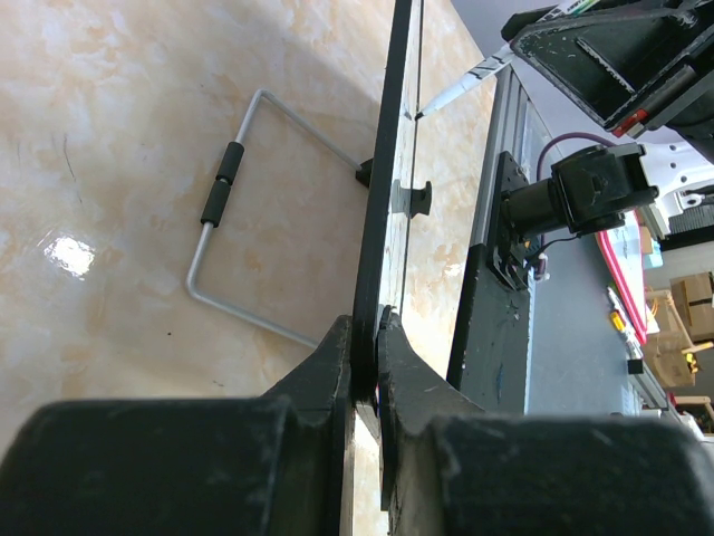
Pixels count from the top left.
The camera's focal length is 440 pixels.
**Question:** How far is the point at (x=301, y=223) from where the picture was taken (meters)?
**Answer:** 0.294

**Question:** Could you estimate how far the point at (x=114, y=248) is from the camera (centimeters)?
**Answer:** 20.2

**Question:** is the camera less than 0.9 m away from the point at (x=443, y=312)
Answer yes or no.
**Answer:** yes

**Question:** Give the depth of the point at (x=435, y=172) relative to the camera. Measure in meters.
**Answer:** 0.448

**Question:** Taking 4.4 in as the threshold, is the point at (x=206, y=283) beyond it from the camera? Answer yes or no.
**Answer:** yes

